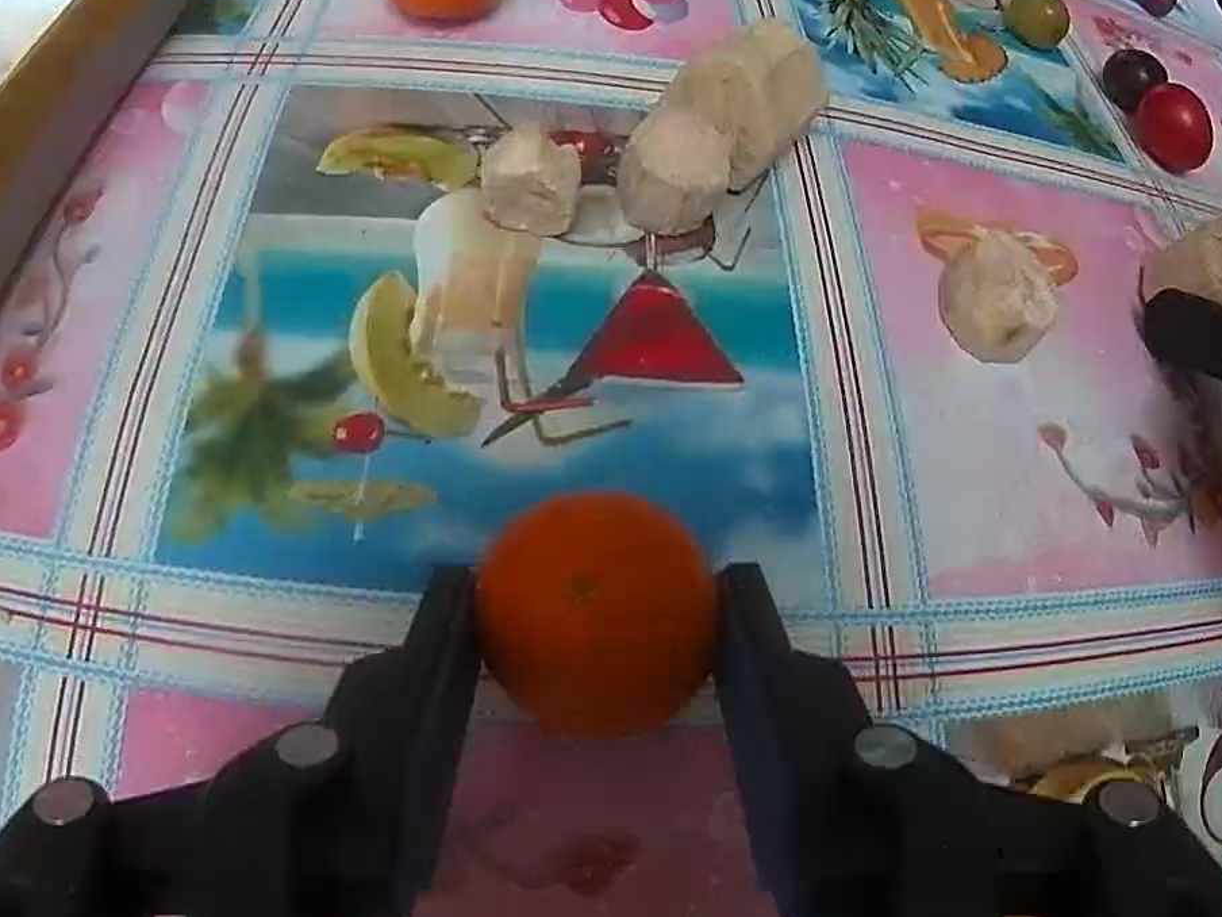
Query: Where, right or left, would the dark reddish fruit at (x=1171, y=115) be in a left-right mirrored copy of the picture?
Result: left
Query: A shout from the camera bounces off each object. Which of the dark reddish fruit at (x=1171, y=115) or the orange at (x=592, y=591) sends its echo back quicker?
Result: the orange
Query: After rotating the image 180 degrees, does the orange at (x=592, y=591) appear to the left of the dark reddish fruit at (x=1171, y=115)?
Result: no
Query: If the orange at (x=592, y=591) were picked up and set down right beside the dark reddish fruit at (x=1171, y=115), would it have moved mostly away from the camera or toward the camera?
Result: away from the camera
